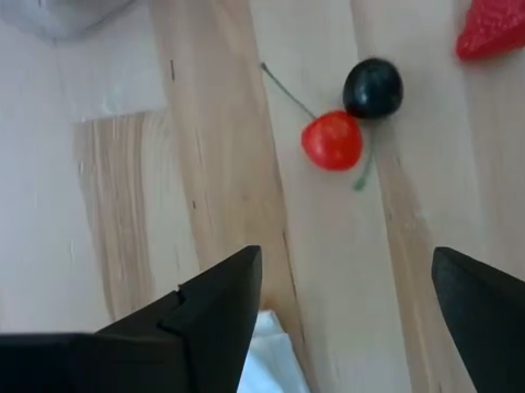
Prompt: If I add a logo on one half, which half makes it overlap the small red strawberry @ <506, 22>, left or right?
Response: Right

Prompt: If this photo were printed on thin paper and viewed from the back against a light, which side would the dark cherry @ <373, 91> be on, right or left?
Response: Left

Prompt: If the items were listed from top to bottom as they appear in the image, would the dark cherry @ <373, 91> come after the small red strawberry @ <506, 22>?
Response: Yes

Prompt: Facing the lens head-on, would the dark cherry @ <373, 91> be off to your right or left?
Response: Left

